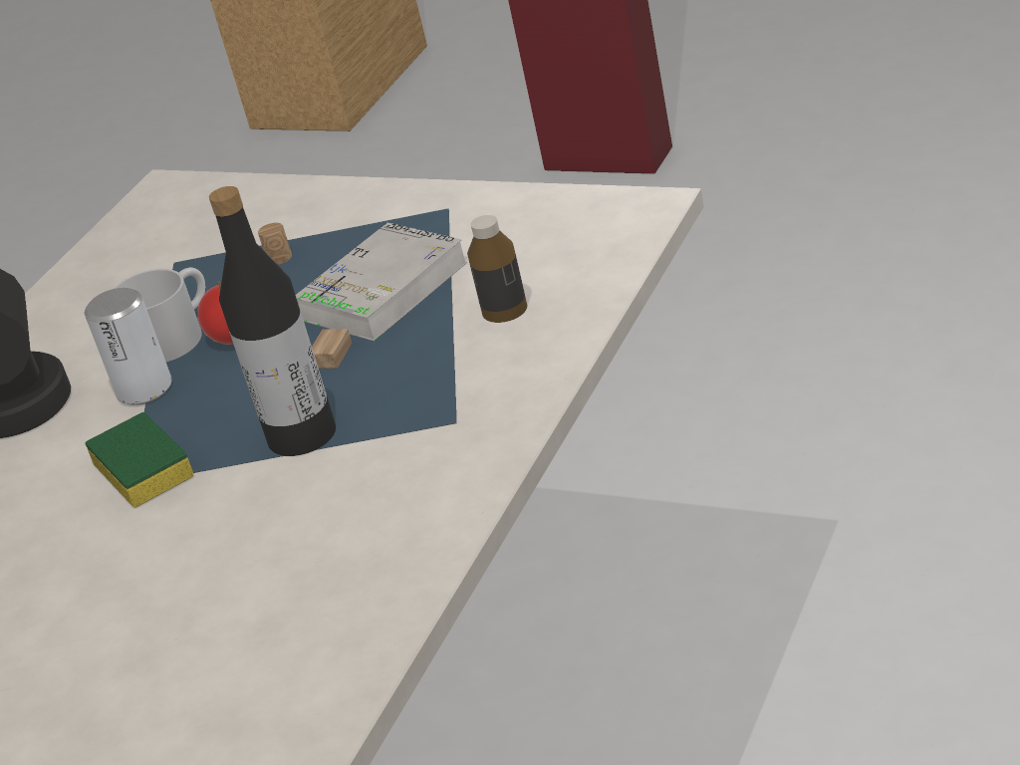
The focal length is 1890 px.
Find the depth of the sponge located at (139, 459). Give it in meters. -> Around 2.00m
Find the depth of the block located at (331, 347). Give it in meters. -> Around 2.13m
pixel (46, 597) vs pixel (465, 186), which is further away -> Pixel (465, 186)
